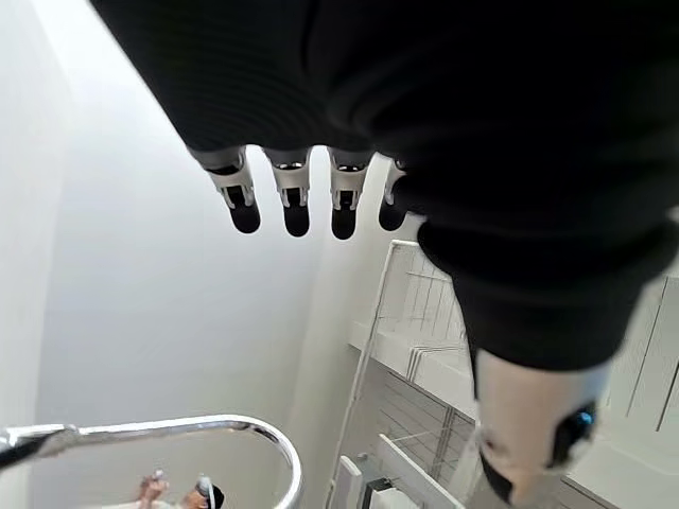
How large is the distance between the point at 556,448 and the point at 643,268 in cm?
5.3

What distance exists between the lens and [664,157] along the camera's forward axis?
68 millimetres

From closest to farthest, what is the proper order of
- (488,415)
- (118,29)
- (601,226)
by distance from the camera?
(601,226), (118,29), (488,415)

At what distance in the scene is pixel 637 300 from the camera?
0.239 feet

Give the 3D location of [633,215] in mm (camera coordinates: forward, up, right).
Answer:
(63, 11, 54)

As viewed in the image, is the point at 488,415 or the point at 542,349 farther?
the point at 488,415

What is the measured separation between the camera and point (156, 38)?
76 millimetres

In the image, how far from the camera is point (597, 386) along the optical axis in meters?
0.08

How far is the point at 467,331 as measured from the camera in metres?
0.10

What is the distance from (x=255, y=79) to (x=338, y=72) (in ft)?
0.09

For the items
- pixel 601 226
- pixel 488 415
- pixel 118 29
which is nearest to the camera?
pixel 601 226

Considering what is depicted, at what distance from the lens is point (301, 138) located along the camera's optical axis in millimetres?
106

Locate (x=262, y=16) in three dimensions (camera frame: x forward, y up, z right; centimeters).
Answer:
(7.2, 5.6, -1.8)

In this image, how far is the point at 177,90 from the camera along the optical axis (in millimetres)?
92

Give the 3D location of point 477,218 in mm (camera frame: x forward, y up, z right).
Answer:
(62, 10, 24)

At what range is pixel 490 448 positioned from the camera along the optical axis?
0.10 meters

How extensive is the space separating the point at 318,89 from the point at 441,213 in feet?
0.15

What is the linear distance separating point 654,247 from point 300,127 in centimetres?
9.1

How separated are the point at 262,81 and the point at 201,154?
0.05 meters

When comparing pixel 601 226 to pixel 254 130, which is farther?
pixel 254 130

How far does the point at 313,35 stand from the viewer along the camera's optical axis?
70mm

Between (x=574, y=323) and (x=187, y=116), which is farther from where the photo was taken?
(x=187, y=116)

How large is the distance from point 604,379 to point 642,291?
0.02m
